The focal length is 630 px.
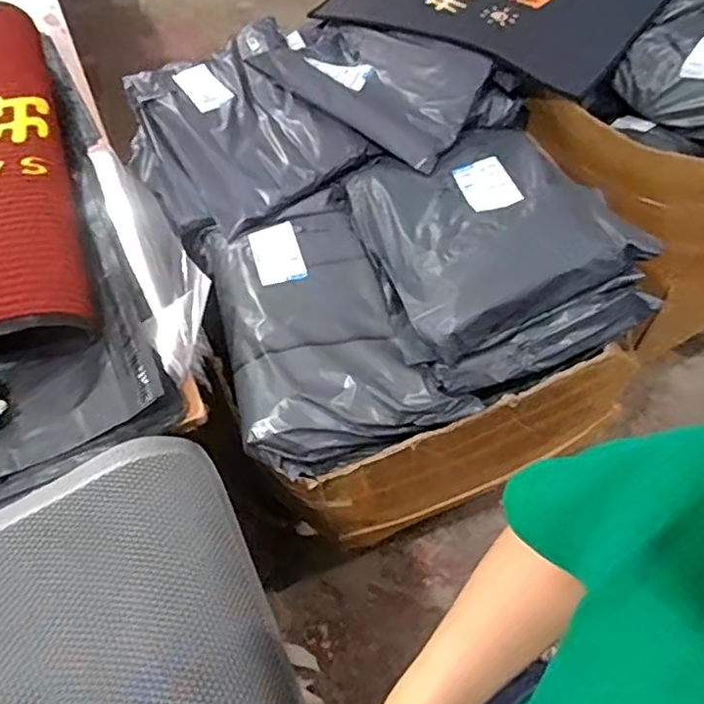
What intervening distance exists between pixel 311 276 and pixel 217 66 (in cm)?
52.1

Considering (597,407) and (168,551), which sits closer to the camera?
(168,551)

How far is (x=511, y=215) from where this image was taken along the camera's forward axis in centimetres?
92.9

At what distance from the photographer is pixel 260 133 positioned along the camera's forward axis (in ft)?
3.61

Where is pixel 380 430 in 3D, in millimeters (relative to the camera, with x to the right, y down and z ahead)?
(38, 110, 891)

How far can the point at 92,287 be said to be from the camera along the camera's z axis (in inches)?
32.29

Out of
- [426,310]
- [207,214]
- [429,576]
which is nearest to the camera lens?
[426,310]

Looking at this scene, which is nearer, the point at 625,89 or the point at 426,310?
the point at 426,310

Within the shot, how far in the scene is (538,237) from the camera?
913 millimetres

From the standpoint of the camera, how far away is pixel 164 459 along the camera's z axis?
0.70m

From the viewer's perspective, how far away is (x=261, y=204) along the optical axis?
3.425ft

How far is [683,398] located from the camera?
166.6cm

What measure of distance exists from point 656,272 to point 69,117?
1.06m

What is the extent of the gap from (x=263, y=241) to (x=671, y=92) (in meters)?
0.72

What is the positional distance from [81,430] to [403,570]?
2.944 feet

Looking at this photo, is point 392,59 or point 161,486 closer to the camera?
point 161,486

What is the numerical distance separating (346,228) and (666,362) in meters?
1.11

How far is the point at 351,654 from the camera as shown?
4.307 ft

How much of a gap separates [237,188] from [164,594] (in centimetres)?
66.7

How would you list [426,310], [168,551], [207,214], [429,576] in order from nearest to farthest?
1. [168,551]
2. [426,310]
3. [207,214]
4. [429,576]

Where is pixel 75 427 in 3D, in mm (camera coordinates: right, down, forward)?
(-334, 90, 742)

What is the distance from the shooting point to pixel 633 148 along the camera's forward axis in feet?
3.27

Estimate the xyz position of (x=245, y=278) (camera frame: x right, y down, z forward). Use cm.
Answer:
(-17.3, -11.9, 99.7)
